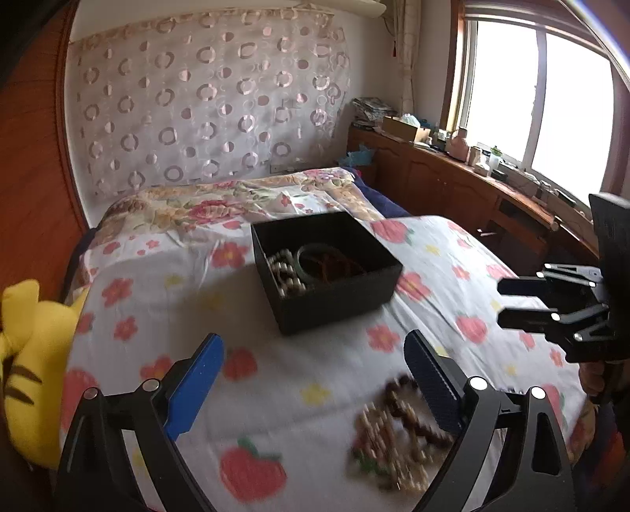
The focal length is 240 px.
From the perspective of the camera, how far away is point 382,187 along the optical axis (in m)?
1.840

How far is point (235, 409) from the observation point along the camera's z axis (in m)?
0.165

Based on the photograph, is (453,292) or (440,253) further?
(440,253)

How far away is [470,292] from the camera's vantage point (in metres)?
0.294

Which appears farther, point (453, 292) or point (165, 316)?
point (453, 292)

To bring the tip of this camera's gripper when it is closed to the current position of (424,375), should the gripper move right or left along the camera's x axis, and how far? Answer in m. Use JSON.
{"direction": "right", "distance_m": 0.046}

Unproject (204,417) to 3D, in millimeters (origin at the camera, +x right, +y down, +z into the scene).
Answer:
(-88, 120, 154)

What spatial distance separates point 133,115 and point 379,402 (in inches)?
82.99

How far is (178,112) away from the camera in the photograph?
131.7 cm

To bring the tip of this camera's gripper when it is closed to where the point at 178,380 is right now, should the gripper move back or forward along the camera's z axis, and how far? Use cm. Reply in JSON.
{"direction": "back", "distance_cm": 6.0}

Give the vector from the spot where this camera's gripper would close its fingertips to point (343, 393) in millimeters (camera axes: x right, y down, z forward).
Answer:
(25, 71, 55)

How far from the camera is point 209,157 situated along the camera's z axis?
1.676 meters

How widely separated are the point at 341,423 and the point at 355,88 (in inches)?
94.55

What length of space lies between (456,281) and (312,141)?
6.531 feet

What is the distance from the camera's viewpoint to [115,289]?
24.4 centimetres

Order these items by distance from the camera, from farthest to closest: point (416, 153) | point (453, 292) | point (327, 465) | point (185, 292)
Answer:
point (416, 153) → point (453, 292) → point (185, 292) → point (327, 465)

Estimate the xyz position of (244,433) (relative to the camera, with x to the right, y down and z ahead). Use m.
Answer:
(-0.054, 0.127, 0.150)

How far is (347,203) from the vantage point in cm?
109.8

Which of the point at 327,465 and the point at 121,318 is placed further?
the point at 121,318

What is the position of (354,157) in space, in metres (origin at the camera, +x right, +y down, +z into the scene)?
(0.317, -0.867, 1.735)

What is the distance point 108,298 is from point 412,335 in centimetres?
34.1

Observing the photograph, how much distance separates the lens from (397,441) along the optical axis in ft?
0.488

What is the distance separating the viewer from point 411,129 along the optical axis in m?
1.454

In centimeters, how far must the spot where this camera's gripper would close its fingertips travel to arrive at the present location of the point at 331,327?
11.3

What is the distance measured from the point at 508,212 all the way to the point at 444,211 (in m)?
0.448

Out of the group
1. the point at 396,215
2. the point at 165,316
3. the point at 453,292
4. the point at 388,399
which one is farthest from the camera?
the point at 396,215

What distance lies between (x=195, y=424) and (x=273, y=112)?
2.066 meters
